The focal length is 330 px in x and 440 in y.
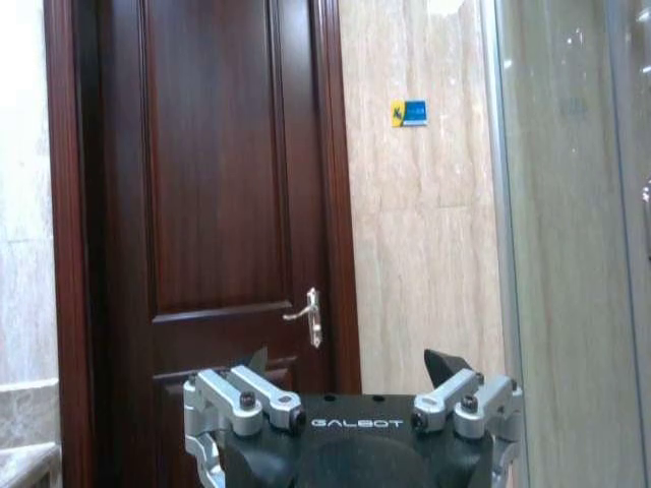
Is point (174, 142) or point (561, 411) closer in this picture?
point (561, 411)

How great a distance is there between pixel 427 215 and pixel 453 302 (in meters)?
0.225

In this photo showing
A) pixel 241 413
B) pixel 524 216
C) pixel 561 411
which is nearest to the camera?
pixel 241 413

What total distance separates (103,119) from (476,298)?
1242 millimetres

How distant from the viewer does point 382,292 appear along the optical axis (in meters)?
1.023

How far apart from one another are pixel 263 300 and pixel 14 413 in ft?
2.136

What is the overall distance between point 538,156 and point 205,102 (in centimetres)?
103.4

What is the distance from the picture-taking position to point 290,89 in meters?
1.113

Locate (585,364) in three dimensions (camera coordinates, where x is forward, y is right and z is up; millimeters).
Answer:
(833, 641, -225)

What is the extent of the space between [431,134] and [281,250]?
0.568m

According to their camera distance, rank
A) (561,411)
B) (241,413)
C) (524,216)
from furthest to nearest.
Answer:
(524,216) > (561,411) > (241,413)

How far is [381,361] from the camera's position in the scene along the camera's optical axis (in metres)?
1.008

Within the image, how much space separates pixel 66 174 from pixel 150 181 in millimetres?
204

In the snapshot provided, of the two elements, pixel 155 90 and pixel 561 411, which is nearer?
pixel 561 411

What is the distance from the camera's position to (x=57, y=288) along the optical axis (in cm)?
86.1

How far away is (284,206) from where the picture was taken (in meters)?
1.084

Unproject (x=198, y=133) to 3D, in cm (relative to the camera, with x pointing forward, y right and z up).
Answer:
(105.7, -42.5, 27.0)

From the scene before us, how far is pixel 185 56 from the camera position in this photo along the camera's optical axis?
106.5 cm

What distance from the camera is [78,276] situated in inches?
34.48

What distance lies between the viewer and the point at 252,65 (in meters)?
1.099

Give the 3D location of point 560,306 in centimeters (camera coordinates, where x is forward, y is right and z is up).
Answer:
(90.3, 62.8, -12.5)

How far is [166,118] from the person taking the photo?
104.3 centimetres

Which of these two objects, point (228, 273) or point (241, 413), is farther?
point (228, 273)
